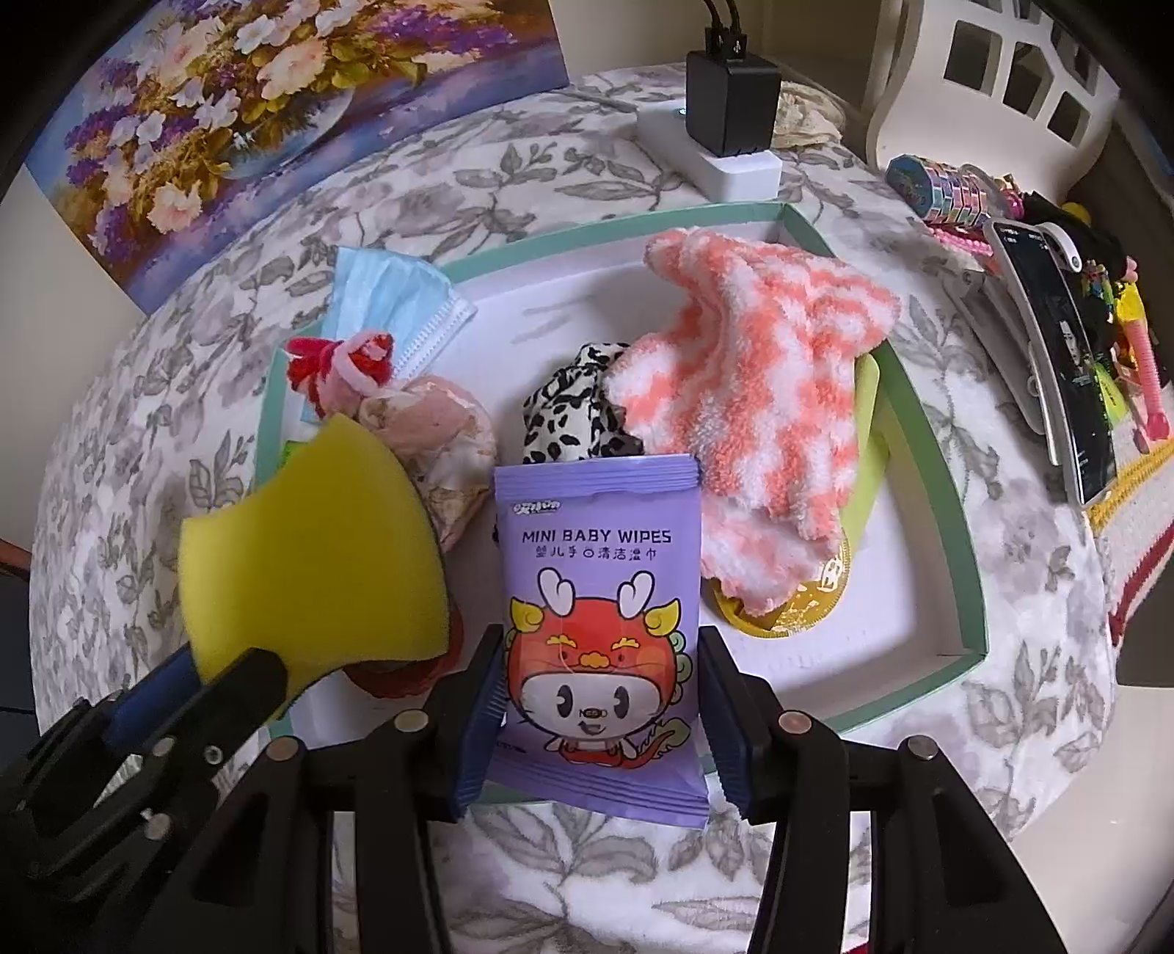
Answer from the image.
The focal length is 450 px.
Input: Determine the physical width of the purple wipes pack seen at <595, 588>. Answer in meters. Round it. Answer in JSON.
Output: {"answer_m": 0.05}
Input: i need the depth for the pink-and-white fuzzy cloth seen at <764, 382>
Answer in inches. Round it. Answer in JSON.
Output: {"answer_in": 4}
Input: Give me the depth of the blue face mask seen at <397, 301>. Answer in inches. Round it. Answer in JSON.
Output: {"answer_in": 7}
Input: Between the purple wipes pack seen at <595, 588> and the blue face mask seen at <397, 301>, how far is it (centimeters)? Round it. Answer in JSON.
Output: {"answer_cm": 16}
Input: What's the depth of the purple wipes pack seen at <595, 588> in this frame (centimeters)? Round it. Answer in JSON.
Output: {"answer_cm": 11}
